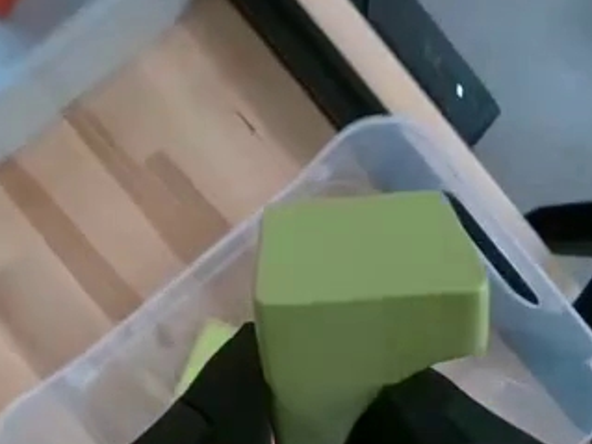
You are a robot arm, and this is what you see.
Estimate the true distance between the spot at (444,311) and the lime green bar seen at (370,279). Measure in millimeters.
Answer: 10
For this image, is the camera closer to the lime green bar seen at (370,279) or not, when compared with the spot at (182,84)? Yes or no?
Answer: yes
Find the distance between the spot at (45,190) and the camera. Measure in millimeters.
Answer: 284
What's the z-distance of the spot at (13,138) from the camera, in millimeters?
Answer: 266
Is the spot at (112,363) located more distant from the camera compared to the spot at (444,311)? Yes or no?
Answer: yes
